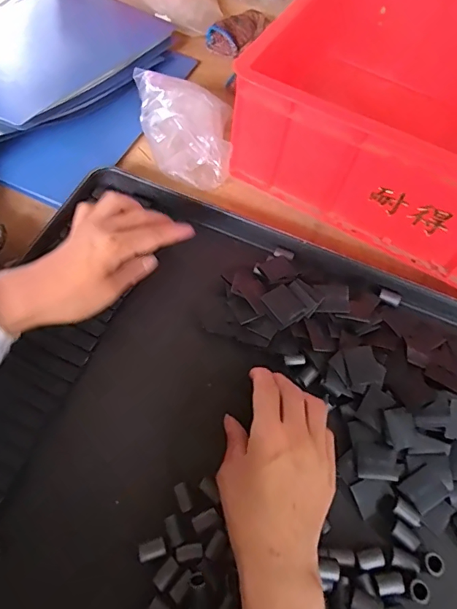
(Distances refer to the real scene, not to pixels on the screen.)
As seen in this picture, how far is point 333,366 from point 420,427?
0.273 ft

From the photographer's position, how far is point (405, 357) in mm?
426

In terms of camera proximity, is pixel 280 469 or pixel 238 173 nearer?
pixel 280 469

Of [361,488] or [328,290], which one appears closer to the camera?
[361,488]

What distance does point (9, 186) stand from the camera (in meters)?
0.515

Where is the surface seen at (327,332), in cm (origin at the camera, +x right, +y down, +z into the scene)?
(9.0, 2.4, 43.5)

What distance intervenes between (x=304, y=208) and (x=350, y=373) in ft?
0.637

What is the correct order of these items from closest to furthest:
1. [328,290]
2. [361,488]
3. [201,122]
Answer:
[361,488]
[328,290]
[201,122]

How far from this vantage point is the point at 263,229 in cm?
49.2

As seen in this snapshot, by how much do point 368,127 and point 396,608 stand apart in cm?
36.5

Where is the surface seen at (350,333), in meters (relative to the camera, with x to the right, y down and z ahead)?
(0.114, 0.025, 0.447)

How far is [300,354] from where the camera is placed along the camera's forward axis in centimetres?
43.3

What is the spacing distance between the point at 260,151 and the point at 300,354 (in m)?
0.219

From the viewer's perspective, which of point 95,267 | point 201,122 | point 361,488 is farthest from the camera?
point 201,122

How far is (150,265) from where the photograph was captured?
1.362ft

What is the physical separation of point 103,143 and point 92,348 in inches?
11.30

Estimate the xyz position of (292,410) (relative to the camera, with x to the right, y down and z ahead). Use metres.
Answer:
(0.047, 0.077, 0.363)

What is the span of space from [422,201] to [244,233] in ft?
0.583

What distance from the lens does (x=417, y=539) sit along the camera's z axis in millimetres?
380

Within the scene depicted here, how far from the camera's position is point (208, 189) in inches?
20.68

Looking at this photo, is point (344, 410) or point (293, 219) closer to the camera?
point (344, 410)

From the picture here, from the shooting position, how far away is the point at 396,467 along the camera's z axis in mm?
402

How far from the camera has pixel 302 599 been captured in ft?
1.001
